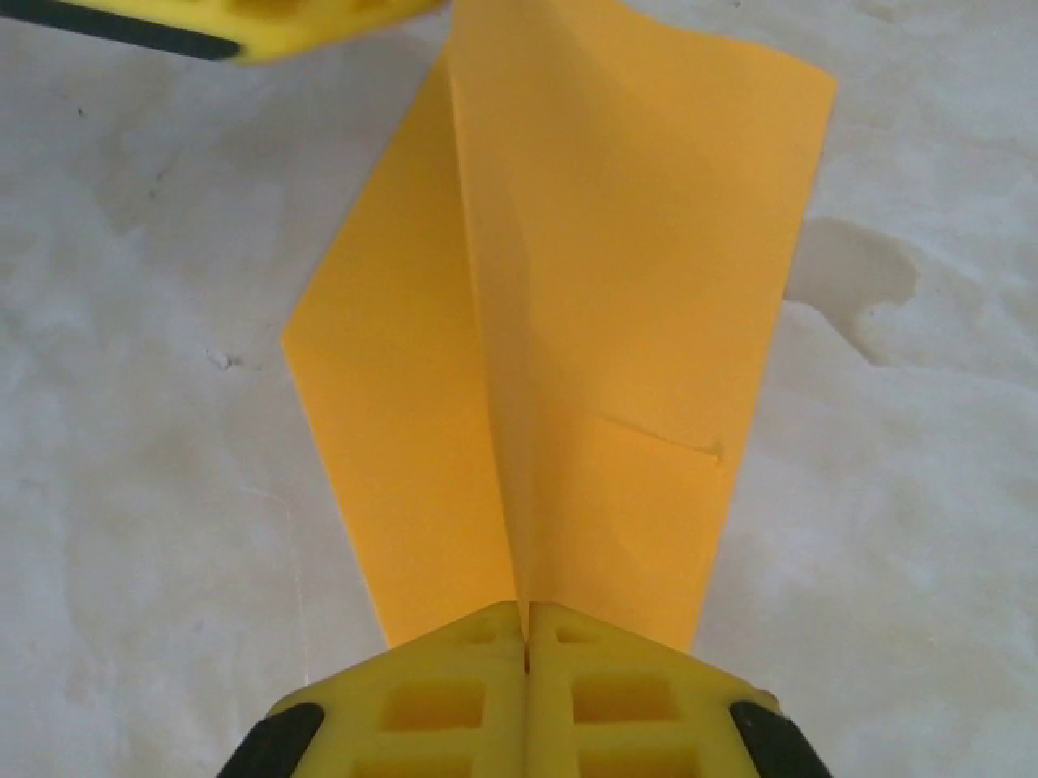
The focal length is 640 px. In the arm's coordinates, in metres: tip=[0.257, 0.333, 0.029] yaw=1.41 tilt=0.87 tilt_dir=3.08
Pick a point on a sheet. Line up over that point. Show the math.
Sheet: at (633, 292)
Spot straight below the gripper: (534, 642)
Gap right in the picture ≈ 0.022 m
Gap up in the picture ≈ 0.067 m
Picture right, in the arm's axes = (cos(yaw), sin(yaw)) = (cos(1.41), sin(1.41)) = (0.160, 0.987)
Picture up, in the arm's axes = (-sin(yaw), cos(yaw)) = (-0.987, 0.160)
Move = gap right × picture right + gap up × picture up = 0.022 × (0.160, 0.987) + 0.067 × (-0.987, 0.160) = (-0.063, 0.032) m
Target = tip + move = (0.257, 0.333) + (-0.063, 0.032) = (0.194, 0.365) m
Distance to move = √((-0.063)² + 0.032²) = 0.071 m
Lined up to begin with (within 0.02 m)? 0.071 ≥ 0.02, so no
